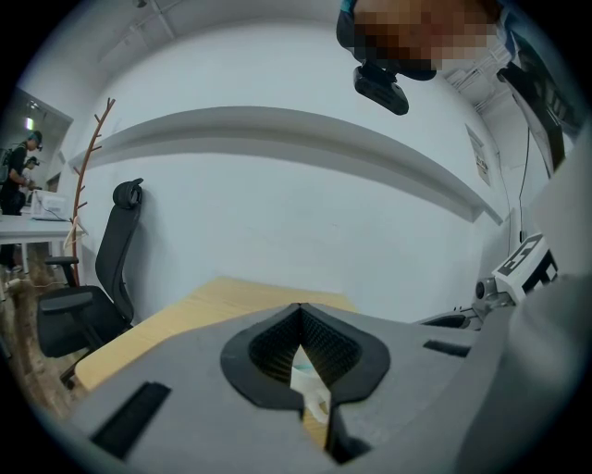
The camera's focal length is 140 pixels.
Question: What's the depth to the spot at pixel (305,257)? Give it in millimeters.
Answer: I'd estimate 640 millimeters.

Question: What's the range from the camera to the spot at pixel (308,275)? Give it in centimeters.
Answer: Its depth is about 64.3 centimeters.

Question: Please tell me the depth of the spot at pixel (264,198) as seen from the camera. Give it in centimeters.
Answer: Roughly 62.0 centimeters.

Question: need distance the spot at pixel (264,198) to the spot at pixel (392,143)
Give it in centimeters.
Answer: It comes to 67.7 centimeters.

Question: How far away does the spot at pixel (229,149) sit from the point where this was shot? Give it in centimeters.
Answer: 60.0 centimeters or so.

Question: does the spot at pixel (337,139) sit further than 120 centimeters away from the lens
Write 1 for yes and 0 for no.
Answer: 0

